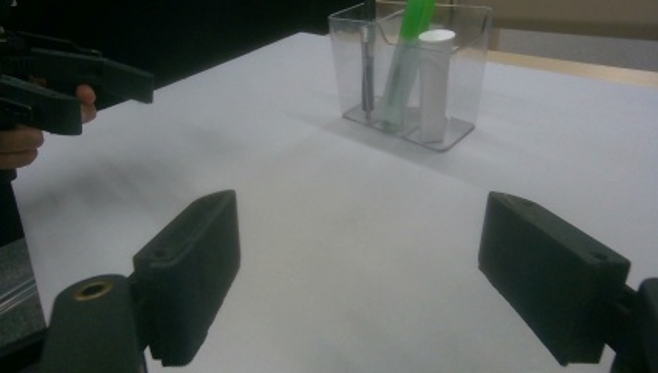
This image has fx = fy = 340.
Can you estimate how long the white cylindrical tube at (435, 39) is? 0.088 meters
Can you estimate how wide the white cylindrical tube at (435, 39) actually is? 0.020 meters
What's the camera depth reading for the holder at (410, 80)? 0.273 meters
